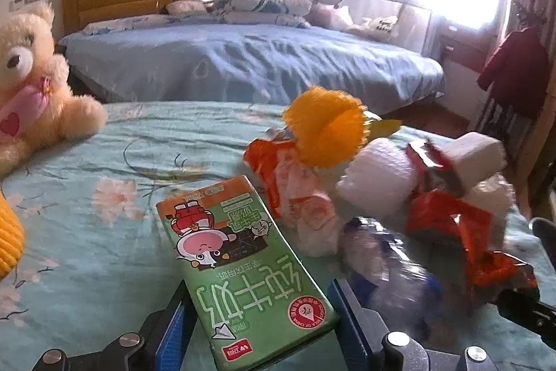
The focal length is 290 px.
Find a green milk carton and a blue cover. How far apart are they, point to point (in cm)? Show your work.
Green milk carton: at (241, 265), depth ≈ 11.4 cm
Blue cover: at (251, 59), depth ≈ 56.5 cm
Offset in the image plane ≈ 35.9 cm
Depth offset = 56.5 - 11.4 = 45.1 cm
Total distance = √(offset in the image plane² + depth offset²) = √(35.9² + 45.1²) = 57.6 cm
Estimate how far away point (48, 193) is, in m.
0.28
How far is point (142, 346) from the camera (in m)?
0.07
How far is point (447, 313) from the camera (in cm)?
20.6
